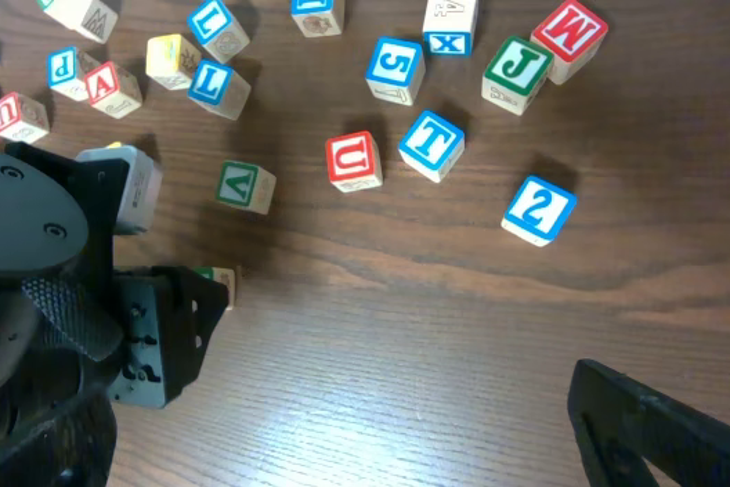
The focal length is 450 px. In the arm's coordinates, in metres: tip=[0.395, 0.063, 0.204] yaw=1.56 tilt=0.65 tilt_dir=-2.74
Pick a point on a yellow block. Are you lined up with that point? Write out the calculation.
Yellow block: at (162, 47)
Going straight down, the gripper lands at: (419, 349)
Error right in the picture ≈ -0.186 m
Error up in the picture ≈ 0.225 m
Picture right, in the arm's axes = (cos(yaw), sin(yaw)) = (cos(1.56), sin(1.56)) = (0.011, 1.000)
Picture up, in the arm's axes = (-sin(yaw), cos(yaw)) = (-1.000, 0.011)
Move = error right × picture right + error up × picture up = -0.186 × (0.011, 1.000) + 0.225 × (-1.000, 0.011) = (-0.227, -0.184) m
Goal = tip + move = (0.395, 0.063) + (-0.227, -0.184) = (0.168, -0.121) m
Length of the move = √((-0.227)² + (-0.184)²) = 0.292 m
Lined up (within 0.02 m)? 0.292 ≥ 0.02, so no
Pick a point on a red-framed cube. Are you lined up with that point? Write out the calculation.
Red-framed cube: at (353, 154)
Going straight down, the gripper lands at: (419, 349)
Error right in the picture ≈ -0.035 m
Error up in the picture ≈ 0.125 m
Picture right, in the arm's axes = (cos(yaw), sin(yaw)) = (cos(1.56), sin(1.56)) = (0.011, 1.000)
Picture up, in the arm's axes = (-sin(yaw), cos(yaw)) = (-1.000, 0.011)
Move = error right × picture right + error up × picture up = -0.035 × (0.011, 1.000) + 0.125 × (-1.000, 0.011) = (-0.125, -0.034) m
Goal = tip + move = (0.395, 0.063) + (-0.125, -0.034) = (0.270, 0.029) m
Length of the move = √((-0.125)² + (-0.034)²) = 0.130 m
Lined up (within 0.02 m)? 0.130 ≥ 0.02, so no
